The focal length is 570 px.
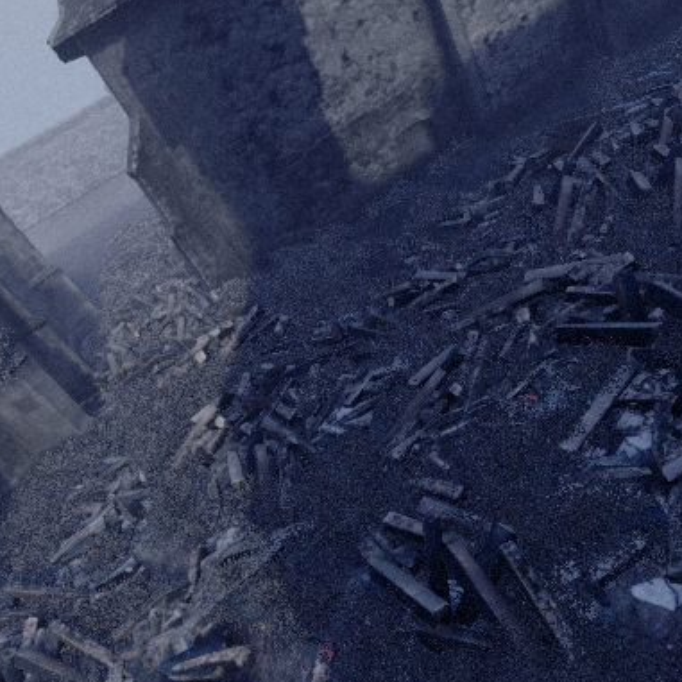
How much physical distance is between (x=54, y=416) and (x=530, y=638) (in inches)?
477

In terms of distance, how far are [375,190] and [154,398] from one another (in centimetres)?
919

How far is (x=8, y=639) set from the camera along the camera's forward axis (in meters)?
8.10

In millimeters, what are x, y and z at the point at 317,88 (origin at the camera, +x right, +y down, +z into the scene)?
(-476, -6721, 16993)

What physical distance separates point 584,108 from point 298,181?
8.28m

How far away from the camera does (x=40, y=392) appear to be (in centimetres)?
1331

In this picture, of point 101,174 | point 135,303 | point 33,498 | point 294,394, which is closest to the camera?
point 294,394

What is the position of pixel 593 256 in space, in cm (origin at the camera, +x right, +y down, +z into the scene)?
(385, -125, 852)

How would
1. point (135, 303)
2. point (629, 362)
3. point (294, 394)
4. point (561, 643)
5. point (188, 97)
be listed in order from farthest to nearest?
point (135, 303) > point (188, 97) > point (294, 394) > point (629, 362) > point (561, 643)

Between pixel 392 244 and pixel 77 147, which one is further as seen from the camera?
pixel 77 147

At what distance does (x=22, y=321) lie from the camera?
1597 centimetres

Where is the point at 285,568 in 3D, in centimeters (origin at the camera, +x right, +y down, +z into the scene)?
(-65, 276, 673)

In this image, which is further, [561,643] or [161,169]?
[161,169]

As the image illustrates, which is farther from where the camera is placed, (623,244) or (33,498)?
(33,498)

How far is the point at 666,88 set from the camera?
1403 centimetres

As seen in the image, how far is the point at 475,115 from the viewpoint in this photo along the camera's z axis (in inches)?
716

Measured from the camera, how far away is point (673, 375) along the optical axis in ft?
20.3

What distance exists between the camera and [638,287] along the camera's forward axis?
24.5 feet

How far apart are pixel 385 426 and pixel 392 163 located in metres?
11.9

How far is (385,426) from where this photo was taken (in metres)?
8.38

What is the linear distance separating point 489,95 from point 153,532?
50.3 feet

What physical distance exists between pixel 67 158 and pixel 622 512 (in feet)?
229

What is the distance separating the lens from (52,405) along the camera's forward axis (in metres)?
13.4
